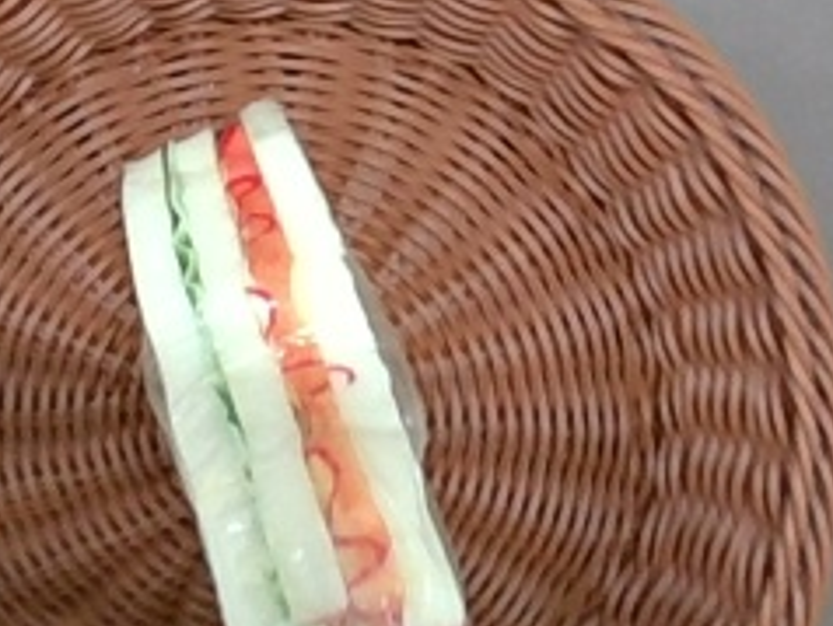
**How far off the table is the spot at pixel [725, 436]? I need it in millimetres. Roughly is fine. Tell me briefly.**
It's 34 millimeters up.

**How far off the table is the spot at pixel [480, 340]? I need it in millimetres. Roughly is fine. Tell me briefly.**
Its height is 17 millimeters.

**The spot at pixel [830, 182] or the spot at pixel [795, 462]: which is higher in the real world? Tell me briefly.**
It's the spot at pixel [795, 462].

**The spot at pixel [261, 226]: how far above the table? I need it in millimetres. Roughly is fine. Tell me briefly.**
It's 70 millimeters up.

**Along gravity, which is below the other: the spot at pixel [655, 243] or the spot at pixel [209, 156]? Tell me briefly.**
It's the spot at pixel [655, 243].

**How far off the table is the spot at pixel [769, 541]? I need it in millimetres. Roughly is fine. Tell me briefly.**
It's 52 millimeters up.

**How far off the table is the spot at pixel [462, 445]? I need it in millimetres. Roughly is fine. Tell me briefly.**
Its height is 17 millimeters.

